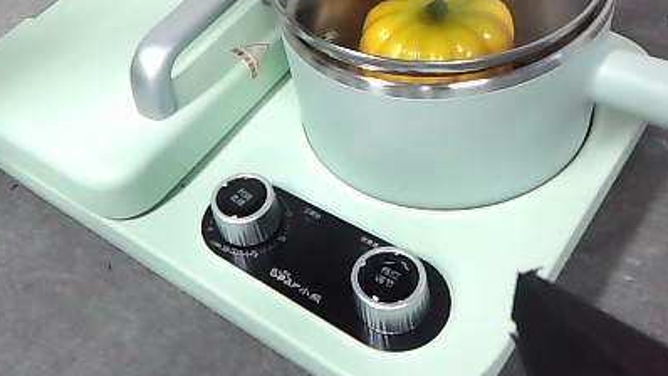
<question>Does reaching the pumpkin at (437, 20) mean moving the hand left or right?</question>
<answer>The answer is right.</answer>
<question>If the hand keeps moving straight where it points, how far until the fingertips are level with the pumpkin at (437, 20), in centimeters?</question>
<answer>Roughly 28.2 centimeters ahead of the tips.</answer>
